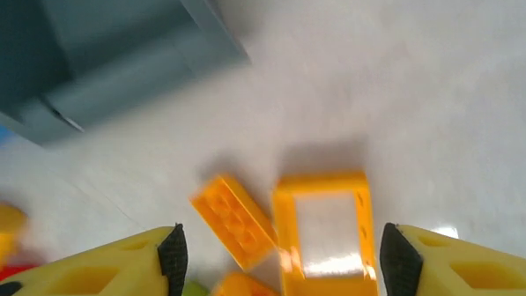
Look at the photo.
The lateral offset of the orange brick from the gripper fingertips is 3.3 centimeters to the left.
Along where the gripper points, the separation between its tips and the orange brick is 11.9 centimeters.
